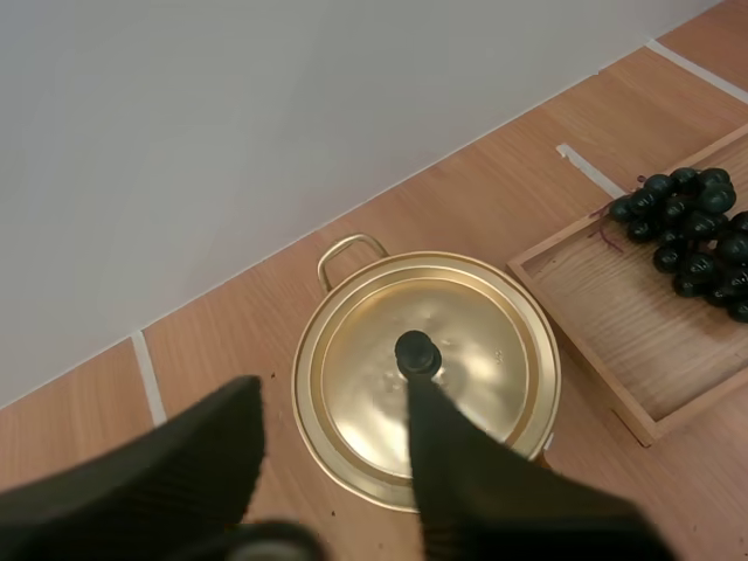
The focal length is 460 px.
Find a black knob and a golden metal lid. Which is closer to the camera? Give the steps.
Black knob: pixel (416, 353), depth ≈ 27.0 cm
Golden metal lid: pixel (489, 330), depth ≈ 29.8 cm
Comparison: 27.0 < 29.8
Answer: black knob
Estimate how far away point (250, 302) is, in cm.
43.5
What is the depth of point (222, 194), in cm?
37.5
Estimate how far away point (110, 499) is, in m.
0.061
